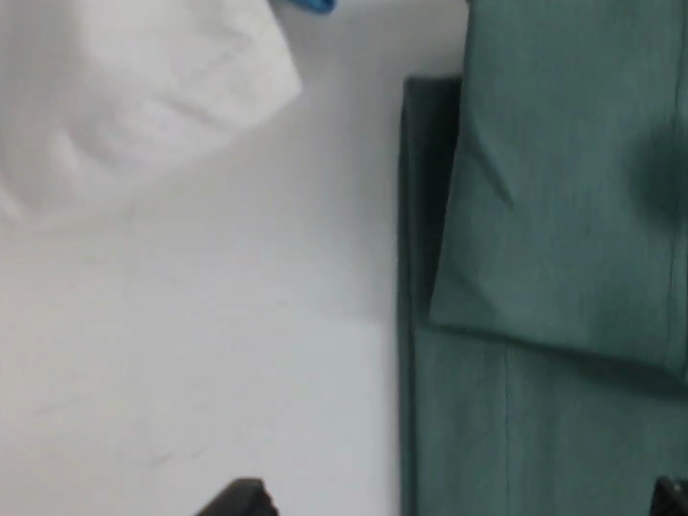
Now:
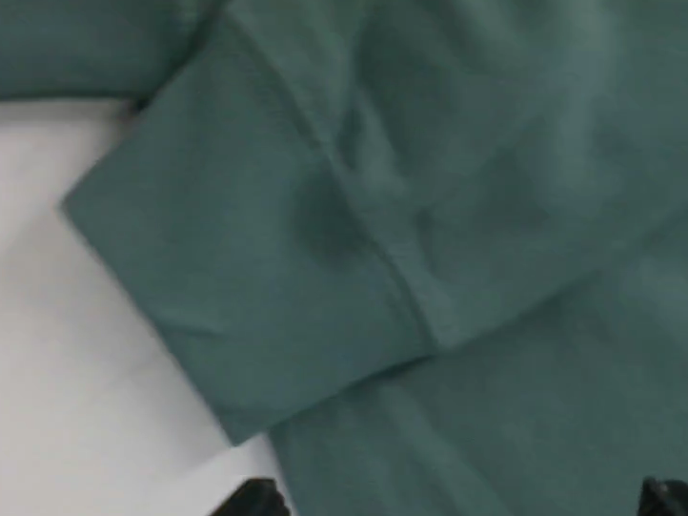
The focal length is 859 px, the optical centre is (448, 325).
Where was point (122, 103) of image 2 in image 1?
out of view
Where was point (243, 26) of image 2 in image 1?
out of view
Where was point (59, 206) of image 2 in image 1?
out of view
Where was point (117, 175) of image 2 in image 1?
out of view
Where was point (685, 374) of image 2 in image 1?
out of view
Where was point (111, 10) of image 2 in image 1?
out of view
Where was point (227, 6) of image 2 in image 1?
out of view
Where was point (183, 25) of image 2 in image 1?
out of view
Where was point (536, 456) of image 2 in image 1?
out of view
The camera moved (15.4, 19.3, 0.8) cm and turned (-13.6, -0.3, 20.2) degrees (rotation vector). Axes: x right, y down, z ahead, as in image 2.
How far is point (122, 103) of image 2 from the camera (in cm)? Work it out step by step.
Match in image 1: out of view, so can't triangulate
Estimated depth: about 21.7 cm
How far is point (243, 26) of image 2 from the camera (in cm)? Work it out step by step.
Match in image 1: out of view, so can't triangulate
Estimated depth: about 21.4 cm
